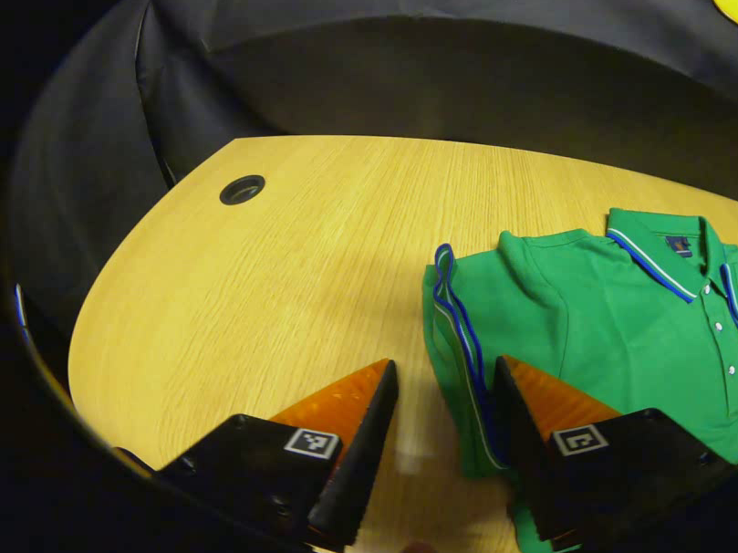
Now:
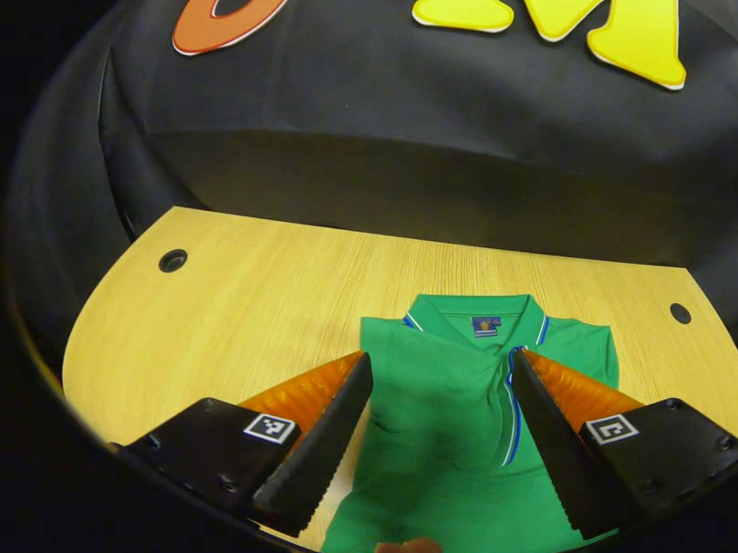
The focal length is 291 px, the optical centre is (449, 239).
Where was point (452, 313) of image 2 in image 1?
[649, 230]
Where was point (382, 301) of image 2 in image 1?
[571, 218]
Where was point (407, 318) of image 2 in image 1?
[613, 232]
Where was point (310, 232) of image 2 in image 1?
[441, 147]
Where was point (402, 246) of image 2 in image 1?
[558, 165]
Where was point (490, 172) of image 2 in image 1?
[654, 88]
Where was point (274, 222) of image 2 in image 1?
[385, 138]
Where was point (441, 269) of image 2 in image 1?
[609, 189]
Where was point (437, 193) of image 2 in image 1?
[603, 105]
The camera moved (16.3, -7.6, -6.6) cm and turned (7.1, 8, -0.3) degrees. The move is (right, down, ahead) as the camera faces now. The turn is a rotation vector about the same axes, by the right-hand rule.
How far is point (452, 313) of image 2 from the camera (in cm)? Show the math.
Same point in image 1: (649, 230)
Lens distortion: too large to triangulate
Estimated depth ≈ 33.6 cm
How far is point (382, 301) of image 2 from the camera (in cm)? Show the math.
Same point in image 1: (571, 218)
Lens distortion: too large to triangulate
Estimated depth ≈ 34.6 cm
